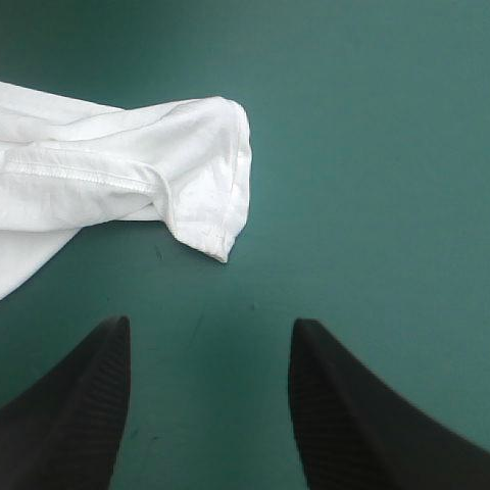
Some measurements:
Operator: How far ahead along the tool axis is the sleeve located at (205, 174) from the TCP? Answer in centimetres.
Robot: 24.4 cm.
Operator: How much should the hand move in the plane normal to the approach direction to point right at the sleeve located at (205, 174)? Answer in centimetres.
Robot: 0.1 cm left, 2.2 cm down.
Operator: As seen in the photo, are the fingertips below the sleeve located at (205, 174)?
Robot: Yes.
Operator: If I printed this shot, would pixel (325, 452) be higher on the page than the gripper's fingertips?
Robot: No.
